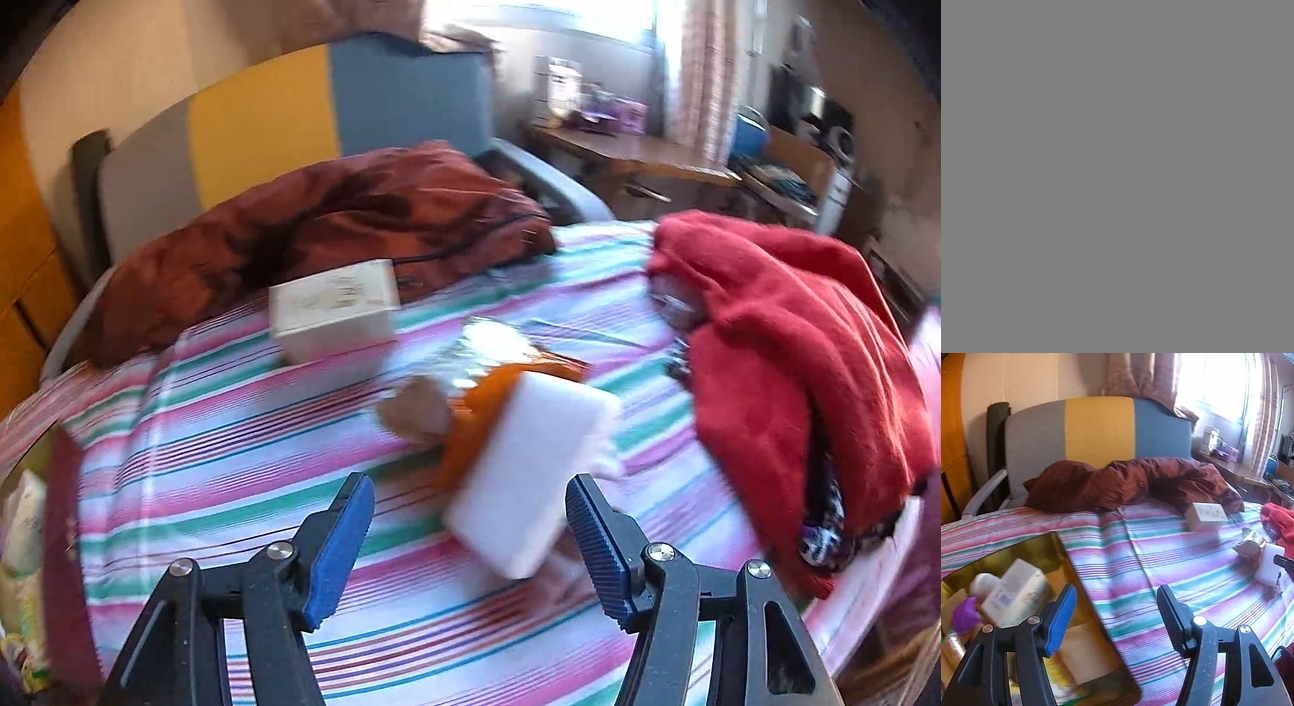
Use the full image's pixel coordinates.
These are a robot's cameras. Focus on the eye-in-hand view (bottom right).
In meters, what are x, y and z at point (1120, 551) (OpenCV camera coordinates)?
(0.005, 0.040, 0.312)

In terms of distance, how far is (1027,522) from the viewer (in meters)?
0.369

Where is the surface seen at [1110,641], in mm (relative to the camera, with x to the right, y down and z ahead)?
(-6, 114, 144)

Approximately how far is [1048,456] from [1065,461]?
0.454m

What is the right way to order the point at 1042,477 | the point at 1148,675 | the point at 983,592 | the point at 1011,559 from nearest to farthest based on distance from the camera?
the point at 1148,675 < the point at 983,592 < the point at 1011,559 < the point at 1042,477

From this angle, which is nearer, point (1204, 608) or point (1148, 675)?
point (1148, 675)

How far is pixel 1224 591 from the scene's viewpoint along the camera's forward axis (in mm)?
246

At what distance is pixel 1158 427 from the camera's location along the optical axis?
81.9cm

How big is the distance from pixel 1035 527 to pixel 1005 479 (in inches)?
30.18

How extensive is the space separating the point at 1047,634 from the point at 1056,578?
0.209m

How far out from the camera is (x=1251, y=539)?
285mm

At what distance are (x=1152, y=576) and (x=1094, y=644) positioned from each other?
0.155 metres

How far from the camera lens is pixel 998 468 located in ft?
2.679

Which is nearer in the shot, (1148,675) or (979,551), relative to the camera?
(1148,675)

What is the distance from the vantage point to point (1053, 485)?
37.7 cm

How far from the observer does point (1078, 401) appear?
0.709 meters

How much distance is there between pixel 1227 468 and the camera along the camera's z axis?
86.6 centimetres
